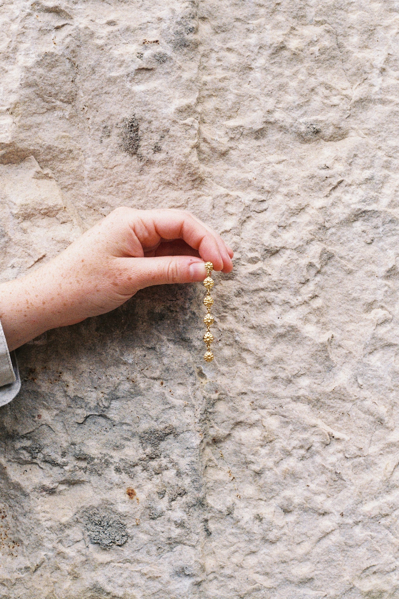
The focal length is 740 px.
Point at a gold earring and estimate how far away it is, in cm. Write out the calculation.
Position in the image: (208, 315)
Edge pixels: (208, 262), (208, 360)
Size in the image = 360 - 262 = 98 px
True size ≈ 7.3 cm
Distance = focal length * true size / size in the image = 740 * 7.3 / 98 = 55.1 cm
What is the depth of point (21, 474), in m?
0.58
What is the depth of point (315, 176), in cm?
59.4
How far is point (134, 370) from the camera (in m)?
0.58
